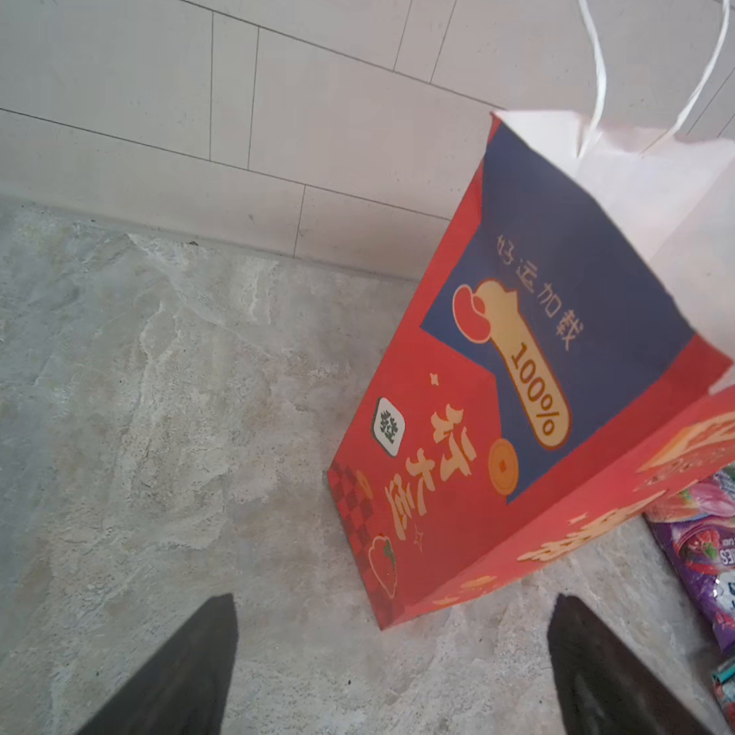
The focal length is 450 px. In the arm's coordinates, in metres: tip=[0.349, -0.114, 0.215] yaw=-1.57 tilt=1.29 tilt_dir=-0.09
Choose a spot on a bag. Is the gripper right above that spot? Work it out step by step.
Bag: pixel (535, 421)
Spot straight below the gripper: below the image
Error right in the image ~ 0.052 m
Error up in the image ~ 0.063 m
Image right, in the arm's axes = (cos(yaw), sin(yaw)) = (cos(-1.57), sin(-1.57)) = (0.001, -1.000)
Image up, in the arm's axes = (-sin(yaw), cos(yaw)) = (1.000, 0.001)
Move = error right * image right + error up * image up = 0.052 * (0.001, -1.000) + 0.063 * (1.000, 0.001) = (0.063, -0.052) m
Goal = tip + move = (0.349, -0.114) + (0.063, -0.052) = (0.412, -0.166) m
Distance to move = sqrt(0.063**2 + (-0.052)**2) = 0.082 m
Lined up (within 0.02 m)? 0.082 >= 0.02, so no
